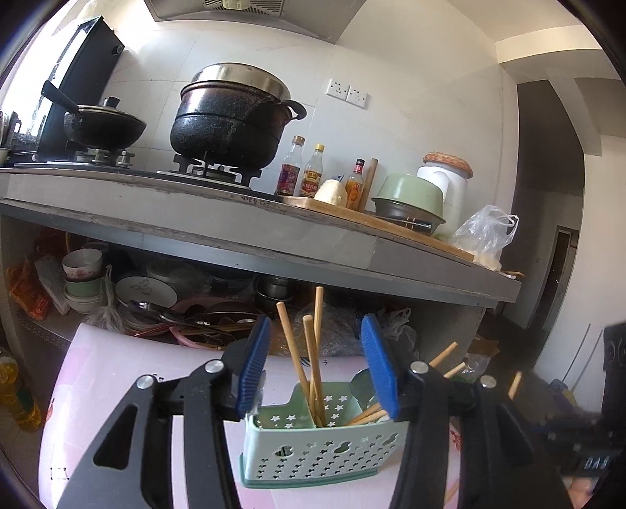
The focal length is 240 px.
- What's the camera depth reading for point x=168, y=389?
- 6.5 centimetres
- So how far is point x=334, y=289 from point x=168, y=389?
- 85.3 centimetres
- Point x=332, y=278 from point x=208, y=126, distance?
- 37.6 centimetres
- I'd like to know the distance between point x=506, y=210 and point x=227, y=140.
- 164.6 centimetres
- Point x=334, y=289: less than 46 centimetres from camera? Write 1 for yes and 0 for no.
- 0
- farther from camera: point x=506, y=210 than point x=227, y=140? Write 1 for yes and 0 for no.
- 1
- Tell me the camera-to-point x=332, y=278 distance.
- 42.3 centimetres
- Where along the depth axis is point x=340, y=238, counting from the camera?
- 35.8 centimetres
